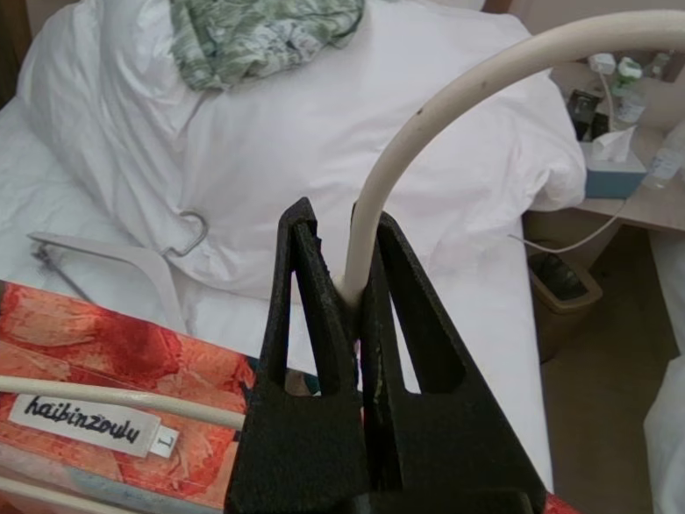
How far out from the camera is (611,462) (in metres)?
1.545

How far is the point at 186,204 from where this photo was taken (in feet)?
3.116

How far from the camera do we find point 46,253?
0.960 m

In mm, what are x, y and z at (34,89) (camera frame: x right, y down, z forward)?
(-625, -339, 1089)

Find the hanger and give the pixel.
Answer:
(550, 55)

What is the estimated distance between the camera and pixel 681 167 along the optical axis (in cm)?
155.9

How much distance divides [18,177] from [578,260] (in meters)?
1.400

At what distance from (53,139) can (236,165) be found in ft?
1.433

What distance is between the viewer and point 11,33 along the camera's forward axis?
171.7 cm

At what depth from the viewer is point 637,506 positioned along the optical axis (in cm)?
147.6

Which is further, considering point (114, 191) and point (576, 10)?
point (576, 10)

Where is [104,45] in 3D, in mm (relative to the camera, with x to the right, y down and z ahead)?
(-417, -372, 949)

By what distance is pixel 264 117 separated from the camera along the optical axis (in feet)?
2.887

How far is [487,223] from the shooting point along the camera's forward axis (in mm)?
1031

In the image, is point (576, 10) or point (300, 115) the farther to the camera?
point (576, 10)

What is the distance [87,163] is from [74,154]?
0.138 feet

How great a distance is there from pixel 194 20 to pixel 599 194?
1080mm
